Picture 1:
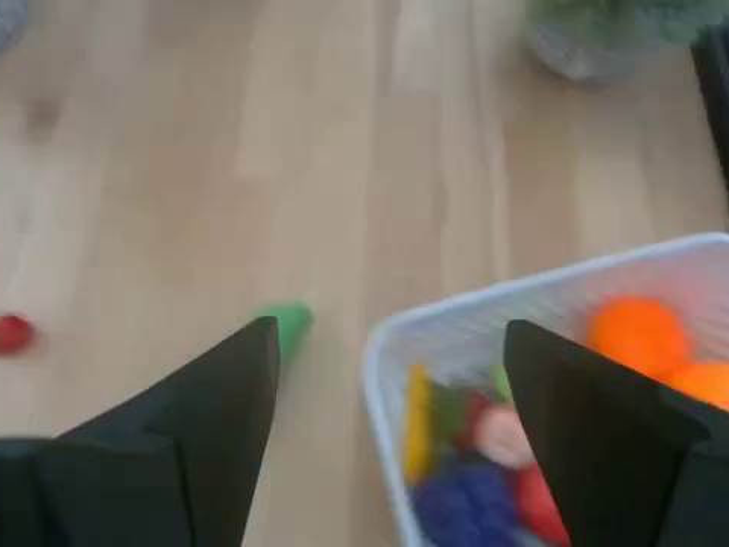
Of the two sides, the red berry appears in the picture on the left.
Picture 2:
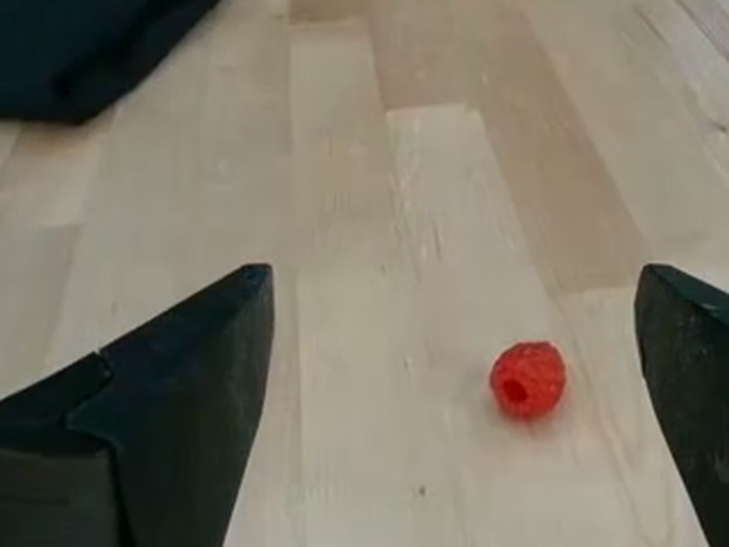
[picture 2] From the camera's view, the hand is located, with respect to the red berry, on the left.
